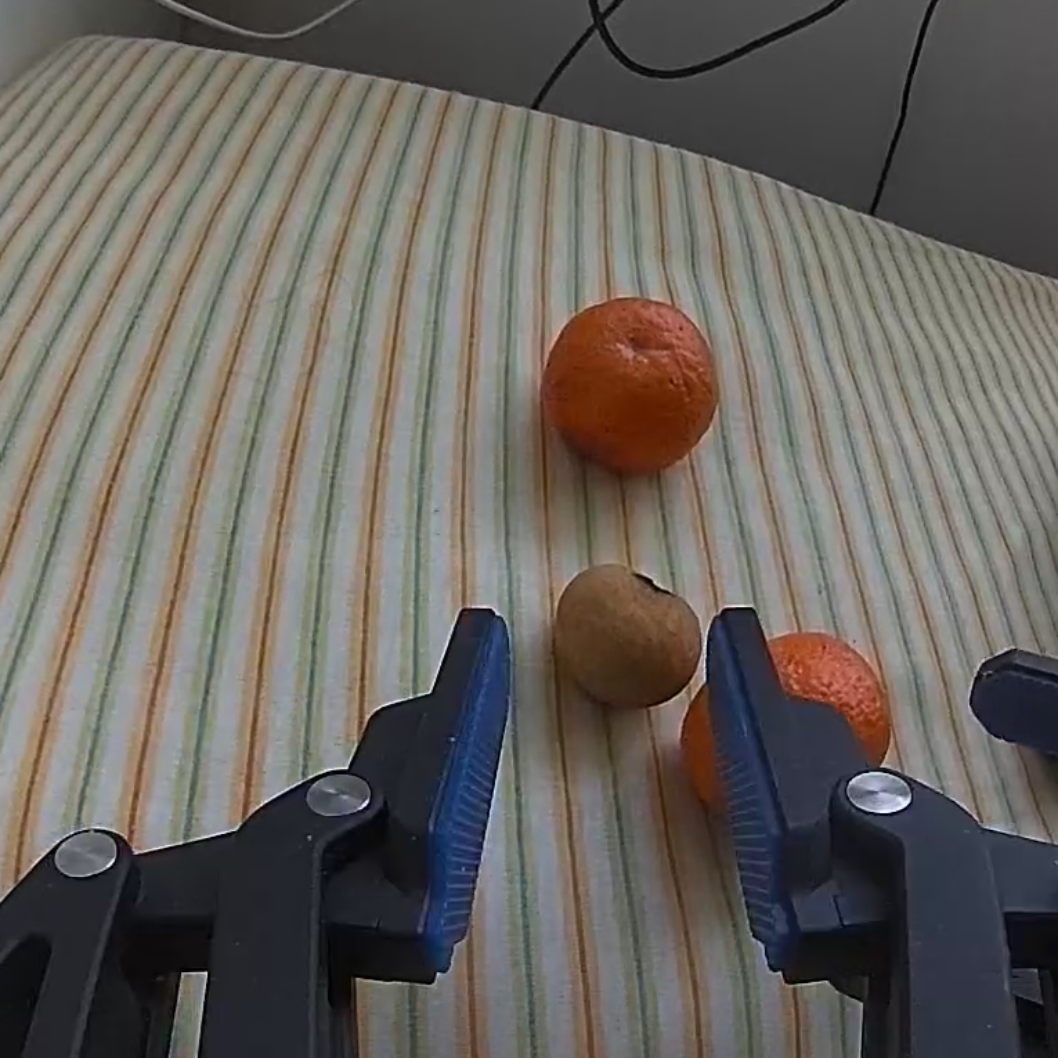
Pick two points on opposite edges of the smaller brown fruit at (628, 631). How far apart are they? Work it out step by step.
True size ≈ 2.4 cm
Edges: (593, 698), (655, 582)
Size in the image = √((655 − 593)² + (698 − 582)²) = 132 px
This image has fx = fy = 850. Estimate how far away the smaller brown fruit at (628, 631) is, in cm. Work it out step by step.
Depth = focal length × true size ÷ size in the image = 850 × 2.4 ÷ 132 = 15.5 cm
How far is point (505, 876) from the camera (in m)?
0.125
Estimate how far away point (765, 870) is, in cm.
7.4
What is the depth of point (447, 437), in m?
0.183
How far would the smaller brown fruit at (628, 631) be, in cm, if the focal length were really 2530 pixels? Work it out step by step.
Depth = focal length × true size ÷ size in the image = 2530 × 2.4 ÷ 132 = 46.0 cm
